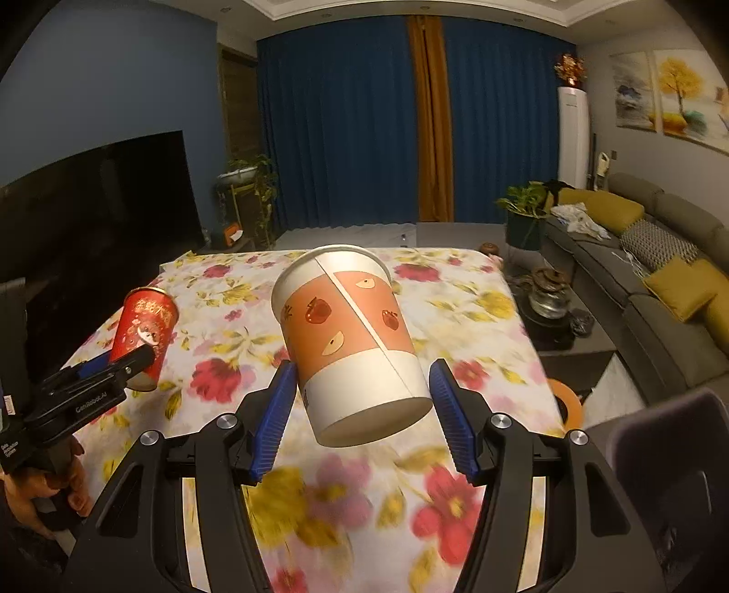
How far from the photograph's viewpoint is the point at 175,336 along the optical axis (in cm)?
36.5

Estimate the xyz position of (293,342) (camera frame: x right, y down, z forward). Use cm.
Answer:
(-2.8, 1.8, 11.1)

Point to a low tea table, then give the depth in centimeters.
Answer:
[573, 346], 69.8 centimeters

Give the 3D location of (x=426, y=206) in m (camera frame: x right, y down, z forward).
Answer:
(0.673, -0.980, 2.826)

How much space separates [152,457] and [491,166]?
3131 millimetres

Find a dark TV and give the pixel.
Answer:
[91,205]

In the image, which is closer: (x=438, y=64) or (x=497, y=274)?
(x=497, y=274)

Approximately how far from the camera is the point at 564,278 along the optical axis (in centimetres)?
66.3

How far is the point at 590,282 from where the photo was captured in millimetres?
1316

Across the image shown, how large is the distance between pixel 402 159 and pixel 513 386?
9.229 ft

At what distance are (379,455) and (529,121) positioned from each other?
3248 mm

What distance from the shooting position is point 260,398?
8.3 cm

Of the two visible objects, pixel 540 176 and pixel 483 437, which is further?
pixel 540 176

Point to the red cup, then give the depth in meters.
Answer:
(146, 333), 0.188 meters

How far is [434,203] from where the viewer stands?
9.160ft

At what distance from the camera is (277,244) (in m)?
2.791

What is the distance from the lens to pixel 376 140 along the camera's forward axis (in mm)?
2536

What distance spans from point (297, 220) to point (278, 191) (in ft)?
1.332

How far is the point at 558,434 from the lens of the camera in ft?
0.606

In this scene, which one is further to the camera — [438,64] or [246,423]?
[438,64]

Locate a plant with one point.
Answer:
[524, 210]
